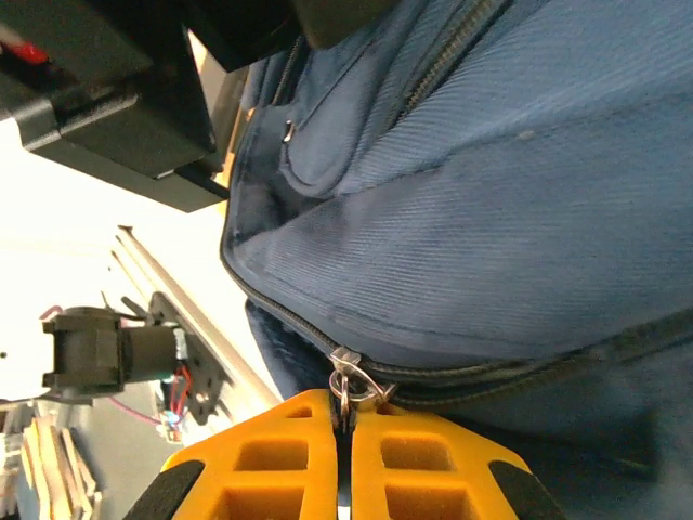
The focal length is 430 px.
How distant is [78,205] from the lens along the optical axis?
0.669 m

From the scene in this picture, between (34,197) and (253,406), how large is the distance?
49.4cm

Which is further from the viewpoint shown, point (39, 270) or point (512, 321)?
point (39, 270)

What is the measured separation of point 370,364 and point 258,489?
1.20 inches

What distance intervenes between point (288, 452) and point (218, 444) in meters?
0.012

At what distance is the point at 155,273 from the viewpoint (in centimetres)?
58.4

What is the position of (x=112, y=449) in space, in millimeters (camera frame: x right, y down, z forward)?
(-358, 295, 652)

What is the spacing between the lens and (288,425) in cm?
7.4

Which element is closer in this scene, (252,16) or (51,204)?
(252,16)

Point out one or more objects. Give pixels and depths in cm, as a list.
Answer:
- zipper [520,363]: 6.8 cm

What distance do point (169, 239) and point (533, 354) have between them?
567mm

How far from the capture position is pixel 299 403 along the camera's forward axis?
0.269ft

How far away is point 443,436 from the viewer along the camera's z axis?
0.070 m

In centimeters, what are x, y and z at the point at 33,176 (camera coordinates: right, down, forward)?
(-45.2, -11.8, 61.4)

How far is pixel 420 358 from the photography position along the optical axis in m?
0.074

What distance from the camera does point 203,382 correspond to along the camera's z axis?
1.496 ft

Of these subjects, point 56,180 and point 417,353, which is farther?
point 56,180

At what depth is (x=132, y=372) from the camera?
17.60 inches
